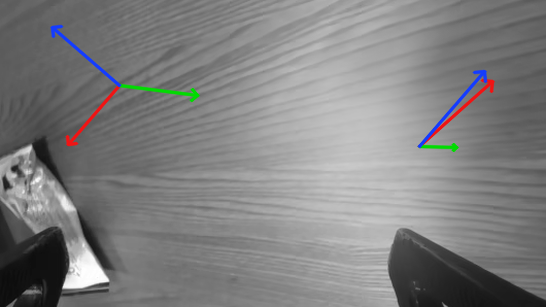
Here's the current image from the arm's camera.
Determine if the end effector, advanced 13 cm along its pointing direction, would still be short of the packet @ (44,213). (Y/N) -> Y
